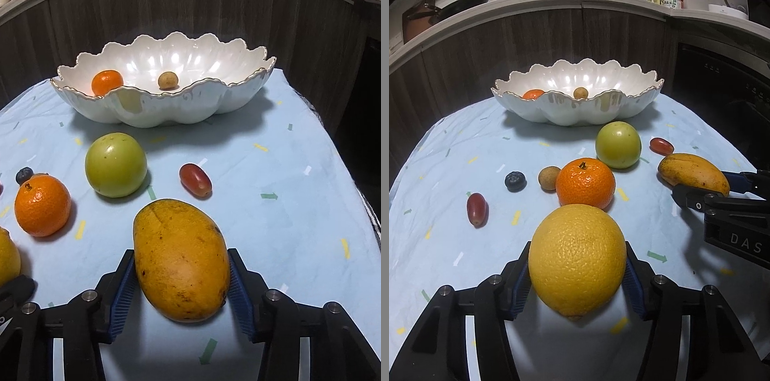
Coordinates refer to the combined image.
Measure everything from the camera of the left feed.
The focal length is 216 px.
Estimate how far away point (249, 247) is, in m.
0.130
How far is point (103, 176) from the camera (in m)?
0.141
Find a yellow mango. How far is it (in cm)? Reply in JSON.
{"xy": [181, 261], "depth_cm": 9.2}
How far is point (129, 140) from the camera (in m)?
0.149
